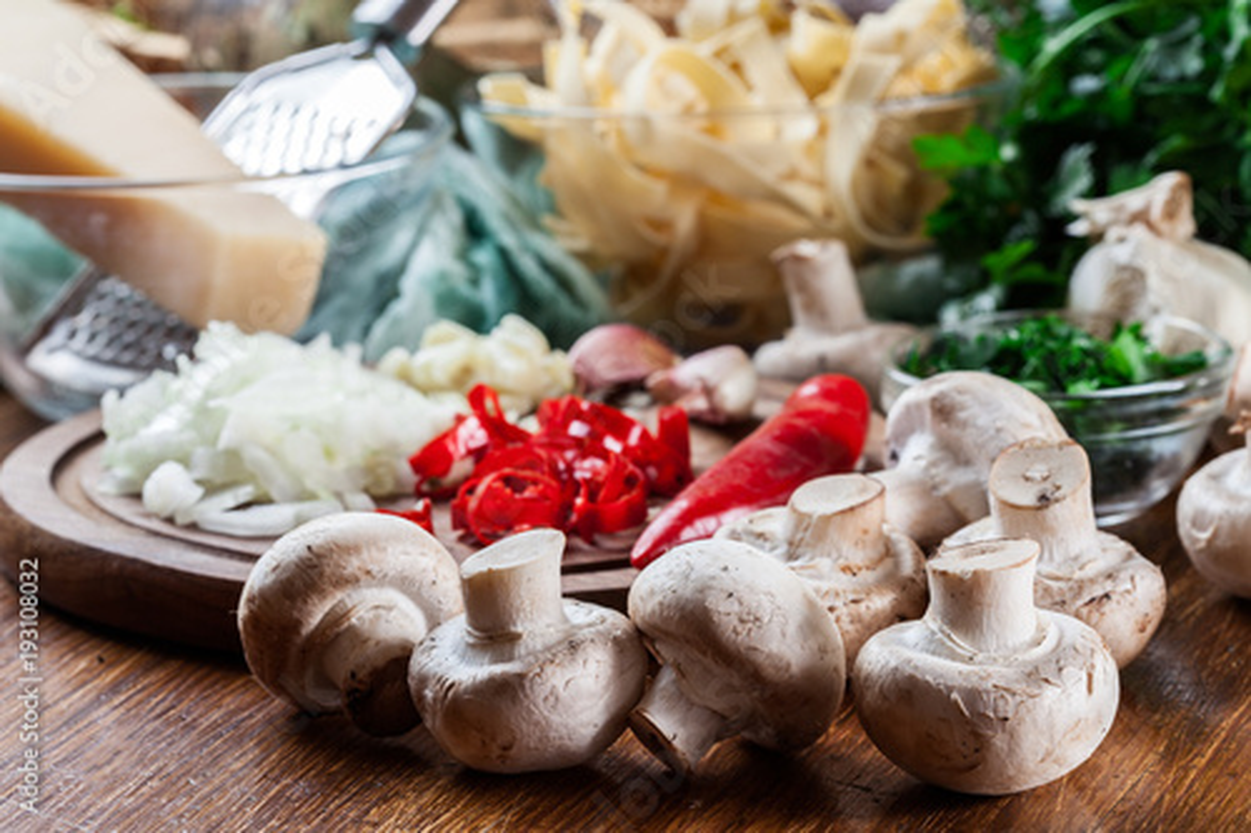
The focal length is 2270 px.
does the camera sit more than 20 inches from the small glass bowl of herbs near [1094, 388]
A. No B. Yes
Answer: B. Yes
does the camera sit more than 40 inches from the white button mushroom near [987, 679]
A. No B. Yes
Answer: A. No
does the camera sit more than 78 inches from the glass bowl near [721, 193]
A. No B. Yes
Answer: A. No
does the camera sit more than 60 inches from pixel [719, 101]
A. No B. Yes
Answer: A. No
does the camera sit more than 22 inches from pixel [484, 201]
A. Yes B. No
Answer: A. Yes
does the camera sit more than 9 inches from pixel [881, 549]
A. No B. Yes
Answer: B. Yes
